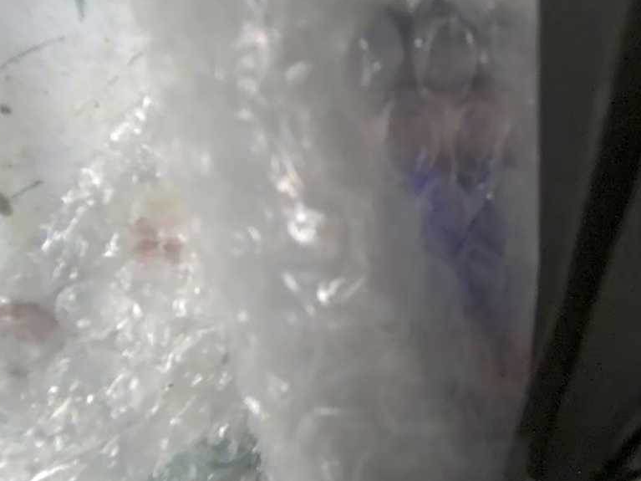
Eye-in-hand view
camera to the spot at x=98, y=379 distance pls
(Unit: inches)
5.0 in.

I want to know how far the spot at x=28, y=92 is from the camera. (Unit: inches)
4.6 in.

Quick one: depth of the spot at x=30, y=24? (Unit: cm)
11.6 cm.

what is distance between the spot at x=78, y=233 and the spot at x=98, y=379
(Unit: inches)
1.1 in.

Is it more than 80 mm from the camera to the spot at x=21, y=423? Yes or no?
Yes.

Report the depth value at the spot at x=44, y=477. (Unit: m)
0.128 m.

